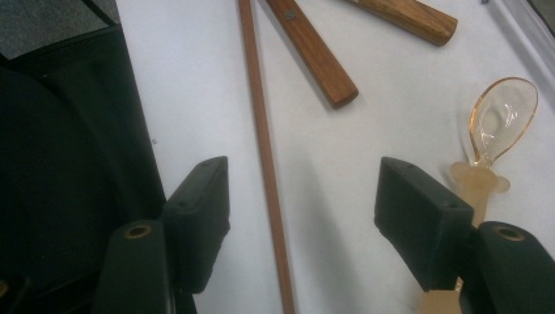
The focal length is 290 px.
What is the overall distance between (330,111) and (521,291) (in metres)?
0.12

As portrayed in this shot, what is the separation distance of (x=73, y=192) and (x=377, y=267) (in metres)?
0.20

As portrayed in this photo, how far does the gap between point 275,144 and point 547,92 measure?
0.16 m

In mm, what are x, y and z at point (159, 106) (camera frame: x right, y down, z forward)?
(-69, -29, 166)

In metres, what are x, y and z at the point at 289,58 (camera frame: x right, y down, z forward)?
(0.008, -0.059, 0.171)

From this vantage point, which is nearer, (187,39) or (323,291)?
(323,291)

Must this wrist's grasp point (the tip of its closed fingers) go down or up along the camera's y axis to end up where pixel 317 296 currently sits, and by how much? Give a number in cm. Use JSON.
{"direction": "down", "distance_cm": 6.3}

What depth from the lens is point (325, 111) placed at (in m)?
0.16

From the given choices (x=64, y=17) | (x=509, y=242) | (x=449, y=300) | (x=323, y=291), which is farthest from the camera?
(x=64, y=17)

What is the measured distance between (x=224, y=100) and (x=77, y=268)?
0.468ft

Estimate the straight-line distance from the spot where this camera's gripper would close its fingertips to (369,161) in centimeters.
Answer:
6.0

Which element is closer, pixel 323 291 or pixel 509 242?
pixel 509 242

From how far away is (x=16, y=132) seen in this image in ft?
0.64

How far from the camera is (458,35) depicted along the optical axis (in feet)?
0.56

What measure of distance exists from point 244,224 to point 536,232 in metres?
0.15

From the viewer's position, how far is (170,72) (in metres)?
0.17

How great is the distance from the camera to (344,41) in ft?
0.57

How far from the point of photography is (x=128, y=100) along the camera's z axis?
22.4 centimetres

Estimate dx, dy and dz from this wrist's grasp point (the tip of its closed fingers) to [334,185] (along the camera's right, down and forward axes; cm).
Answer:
(2.2, 0.9, 4.0)

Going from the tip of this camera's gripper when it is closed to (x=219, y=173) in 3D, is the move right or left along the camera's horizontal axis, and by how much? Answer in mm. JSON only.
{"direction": "left", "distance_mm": 27}

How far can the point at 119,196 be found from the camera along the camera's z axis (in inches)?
7.90

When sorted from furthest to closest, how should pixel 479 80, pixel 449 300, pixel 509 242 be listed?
pixel 479 80 > pixel 449 300 > pixel 509 242

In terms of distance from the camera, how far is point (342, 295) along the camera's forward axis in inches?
5.53

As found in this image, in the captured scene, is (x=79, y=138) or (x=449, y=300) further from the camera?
(x=79, y=138)

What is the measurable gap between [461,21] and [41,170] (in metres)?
0.29

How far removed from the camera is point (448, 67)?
167mm

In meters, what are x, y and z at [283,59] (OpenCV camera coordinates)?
(0.004, -0.059, 0.171)
